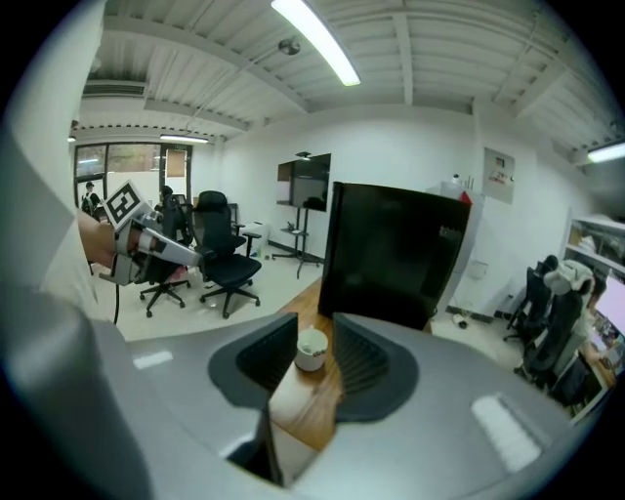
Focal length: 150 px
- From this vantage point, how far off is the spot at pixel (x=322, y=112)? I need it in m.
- Its depth is about 2.020 m.
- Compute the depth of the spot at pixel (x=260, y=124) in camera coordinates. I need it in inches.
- About 108.8 in.
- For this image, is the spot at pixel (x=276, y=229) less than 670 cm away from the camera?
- yes
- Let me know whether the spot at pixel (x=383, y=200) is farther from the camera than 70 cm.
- no
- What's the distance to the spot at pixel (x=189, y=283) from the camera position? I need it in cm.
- Maybe 151.3 cm.
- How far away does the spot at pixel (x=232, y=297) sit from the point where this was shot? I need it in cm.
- It's about 151.9 cm away.
